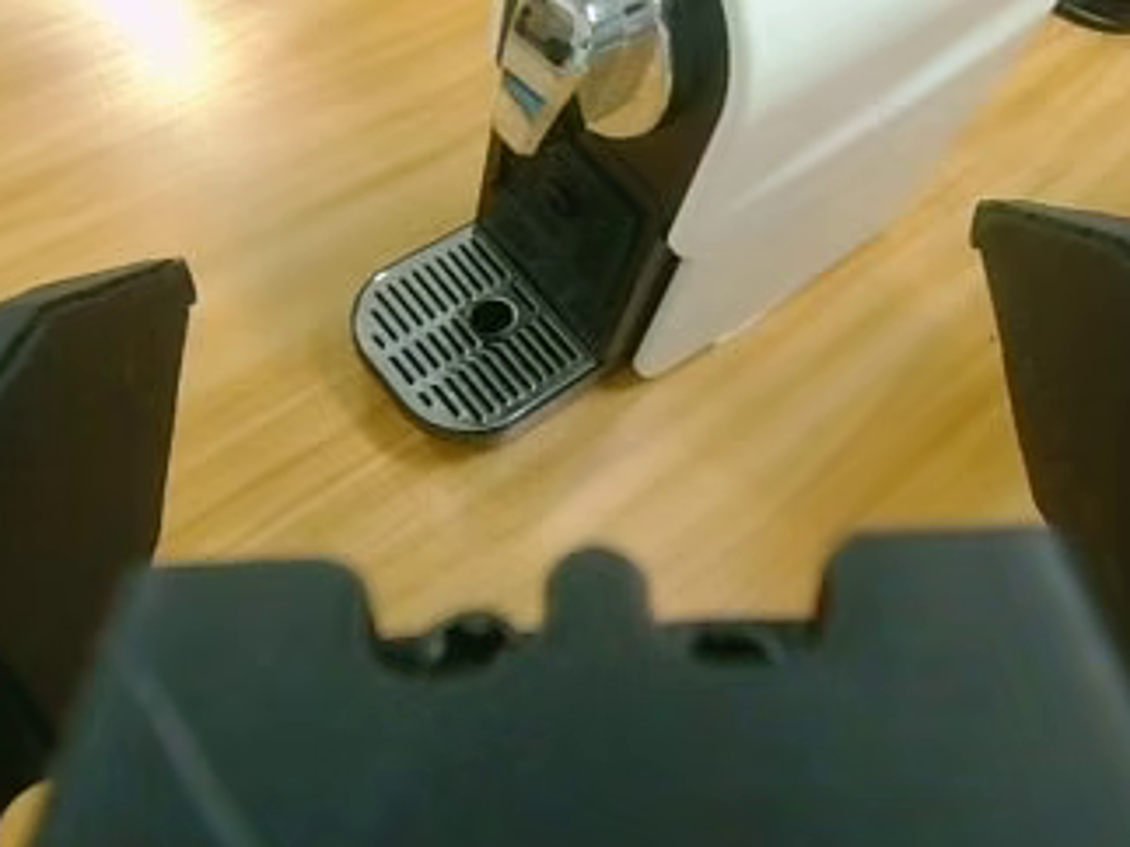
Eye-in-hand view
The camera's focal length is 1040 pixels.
Query: Tell me the distance from the viewpoint to the black drip tray. Measure in centimetres. Number only.
Result: 40.6
Query: Tell me how wide the black drip tray is. Measure in centimetres. Number only.
Result: 8.3
